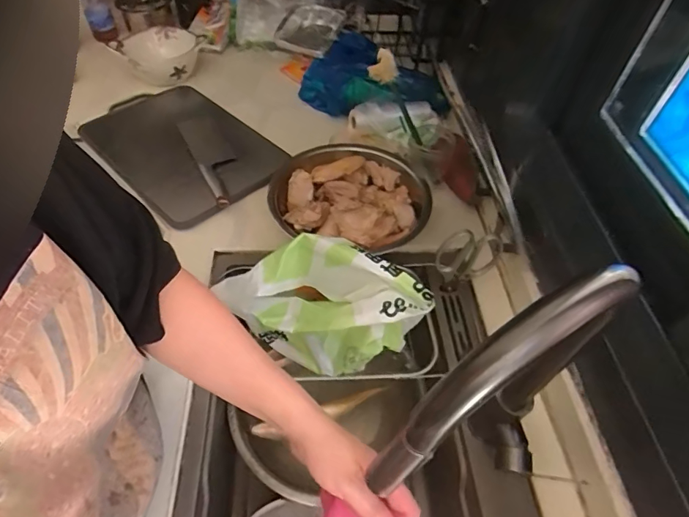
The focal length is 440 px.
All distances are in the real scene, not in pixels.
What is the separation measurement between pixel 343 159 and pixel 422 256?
0.750ft

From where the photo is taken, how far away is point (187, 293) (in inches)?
16.34

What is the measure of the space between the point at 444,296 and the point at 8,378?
0.64 meters

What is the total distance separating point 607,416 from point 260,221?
591 mm

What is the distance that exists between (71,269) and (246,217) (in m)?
0.53

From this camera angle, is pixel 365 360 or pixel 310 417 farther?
pixel 365 360

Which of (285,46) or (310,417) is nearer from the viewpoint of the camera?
(310,417)

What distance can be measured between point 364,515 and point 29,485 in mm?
261

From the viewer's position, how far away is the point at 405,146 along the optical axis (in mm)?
898

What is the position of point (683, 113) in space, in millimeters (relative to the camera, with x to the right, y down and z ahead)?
(443, -191, 608)

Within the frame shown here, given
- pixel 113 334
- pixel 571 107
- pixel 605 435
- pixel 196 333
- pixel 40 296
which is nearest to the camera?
pixel 40 296

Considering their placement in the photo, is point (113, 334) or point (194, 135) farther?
point (194, 135)

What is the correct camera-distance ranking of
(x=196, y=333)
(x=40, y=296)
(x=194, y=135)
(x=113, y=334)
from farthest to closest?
(x=194, y=135) → (x=196, y=333) → (x=113, y=334) → (x=40, y=296)

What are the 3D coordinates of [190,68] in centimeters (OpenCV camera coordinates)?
(-38.9, -47.8, 107.1)

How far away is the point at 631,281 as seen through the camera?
1.029 ft

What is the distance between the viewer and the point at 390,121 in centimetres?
90.9

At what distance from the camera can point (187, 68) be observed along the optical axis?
42.11 inches

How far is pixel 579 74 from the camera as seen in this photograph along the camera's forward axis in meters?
0.97

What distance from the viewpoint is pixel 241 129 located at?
97.6 cm

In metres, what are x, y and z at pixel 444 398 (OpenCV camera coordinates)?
(0.065, 0.091, 0.293)

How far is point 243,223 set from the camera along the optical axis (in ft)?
2.62

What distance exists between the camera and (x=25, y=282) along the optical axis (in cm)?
24.8

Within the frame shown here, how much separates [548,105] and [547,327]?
960 millimetres
